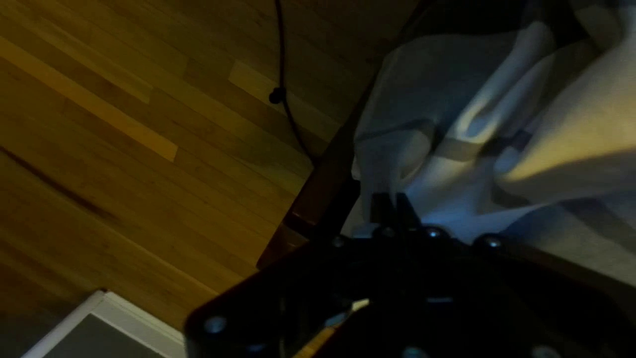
<question>Estimate depth: the dark bed-frame rail @ (318, 199). Measure in centimeters. A rough figure will do.</question>
<answer>About 47 centimeters.</answer>
<question>Estimate depth: the wooden floor @ (149, 124). Measure in centimeters. A rough figure will do.</question>
<answer>About 108 centimeters.</answer>
<question>Estimate depth: the spot at (217, 157). Measure in centimeters. A rough figure will do.</question>
<answer>About 107 centimeters.</answer>
<question>Estimate depth: the spot at (153, 92). Measure in centimeters. A rough figure will do.</question>
<answer>About 103 centimeters.</answer>
<question>Estimate depth: the spot at (79, 302). Measure in centimeters. A rough figure will do.</question>
<answer>About 150 centimeters.</answer>
<question>Estimate depth: the spot at (214, 26). Measure in centimeters. A rough figure will do.</question>
<answer>About 92 centimeters.</answer>
<question>i need the depth for the spot at (502, 120)
Measure in centimeters. A rough figure will do.</question>
<answer>About 17 centimeters.</answer>
<question>Depth estimate for the spot at (80, 218), please. Measure in centimeters. A rough figure will do.</question>
<answer>About 130 centimeters.</answer>
